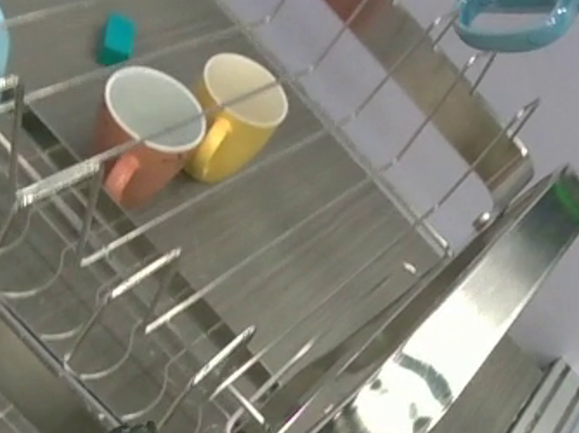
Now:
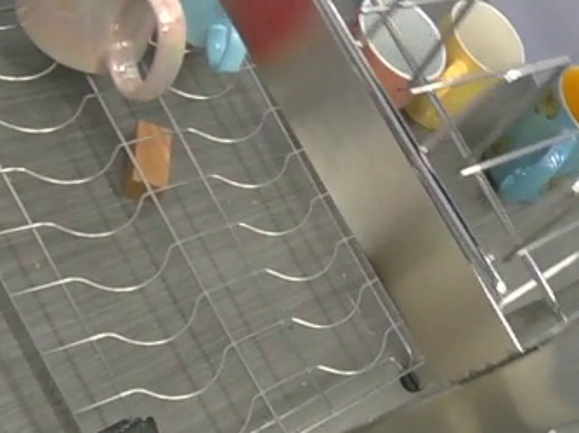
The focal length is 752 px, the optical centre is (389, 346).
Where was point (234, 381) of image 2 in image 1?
out of view
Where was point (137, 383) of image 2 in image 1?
out of view
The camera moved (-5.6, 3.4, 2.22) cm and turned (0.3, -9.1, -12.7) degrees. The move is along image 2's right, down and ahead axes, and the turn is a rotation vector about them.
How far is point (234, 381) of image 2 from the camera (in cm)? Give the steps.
In image 1: out of view, so can't triangulate
Depth ≈ 53.3 cm
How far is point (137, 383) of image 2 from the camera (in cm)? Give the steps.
In image 1: out of view, so can't triangulate
Depth ≈ 49.5 cm
